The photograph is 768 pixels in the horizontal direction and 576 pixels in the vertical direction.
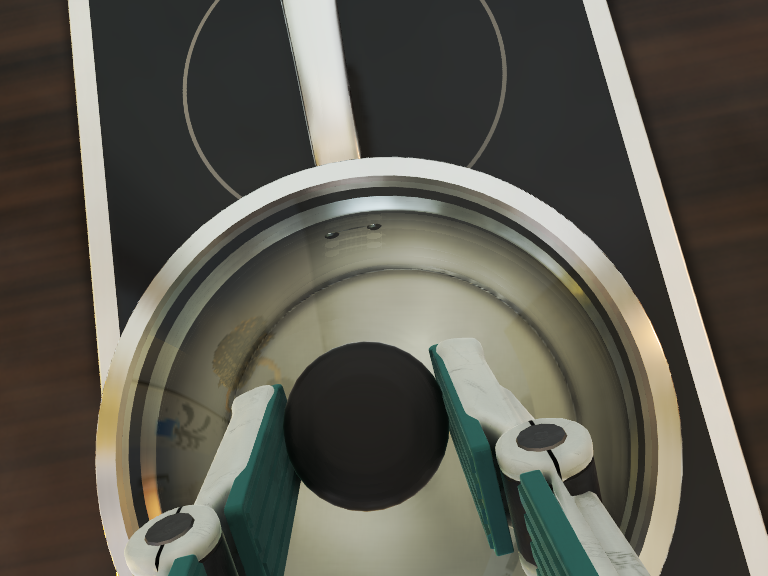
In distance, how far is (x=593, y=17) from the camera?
372 mm

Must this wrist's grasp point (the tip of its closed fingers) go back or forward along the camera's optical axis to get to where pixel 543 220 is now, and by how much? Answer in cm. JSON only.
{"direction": "forward", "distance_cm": 5.3}

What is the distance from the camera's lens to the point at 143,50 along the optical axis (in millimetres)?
388

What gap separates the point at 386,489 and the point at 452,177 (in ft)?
0.353

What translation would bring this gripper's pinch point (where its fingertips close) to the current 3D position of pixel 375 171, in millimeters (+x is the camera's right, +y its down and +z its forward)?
(1, -75, 61)

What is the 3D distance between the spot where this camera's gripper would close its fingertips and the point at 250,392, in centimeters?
3.3

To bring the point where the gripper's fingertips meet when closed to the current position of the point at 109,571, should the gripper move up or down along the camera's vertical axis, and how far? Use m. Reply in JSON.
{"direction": "down", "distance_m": 0.099}

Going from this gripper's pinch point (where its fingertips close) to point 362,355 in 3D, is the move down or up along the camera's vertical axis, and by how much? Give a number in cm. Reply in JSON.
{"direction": "up", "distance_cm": 1.9}

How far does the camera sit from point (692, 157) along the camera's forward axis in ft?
1.166

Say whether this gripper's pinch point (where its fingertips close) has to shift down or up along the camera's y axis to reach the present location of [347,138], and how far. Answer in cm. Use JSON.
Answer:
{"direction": "up", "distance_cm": 9.5}

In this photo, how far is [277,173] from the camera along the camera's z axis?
1.198 feet

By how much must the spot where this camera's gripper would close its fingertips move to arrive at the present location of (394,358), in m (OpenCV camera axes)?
(0.007, -0.019, 0.002)

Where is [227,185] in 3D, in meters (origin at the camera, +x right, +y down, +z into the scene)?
(-0.082, -0.054, 0.366)

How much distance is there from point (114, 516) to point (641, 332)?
6.68 inches

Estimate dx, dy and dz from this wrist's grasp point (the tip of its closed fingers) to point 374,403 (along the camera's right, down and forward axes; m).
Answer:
(0.002, -0.008, -0.001)

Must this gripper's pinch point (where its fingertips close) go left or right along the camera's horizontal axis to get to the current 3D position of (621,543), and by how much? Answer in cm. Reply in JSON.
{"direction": "right", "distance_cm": 3.9}

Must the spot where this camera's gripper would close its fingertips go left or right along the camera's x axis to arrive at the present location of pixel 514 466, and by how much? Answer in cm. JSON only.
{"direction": "right", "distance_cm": 2.6}

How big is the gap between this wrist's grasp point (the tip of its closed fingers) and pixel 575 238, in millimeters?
98

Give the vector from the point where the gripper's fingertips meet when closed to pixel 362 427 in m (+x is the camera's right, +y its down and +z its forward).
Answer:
(-0.001, -0.003, -0.002)

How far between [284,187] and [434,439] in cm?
10.6
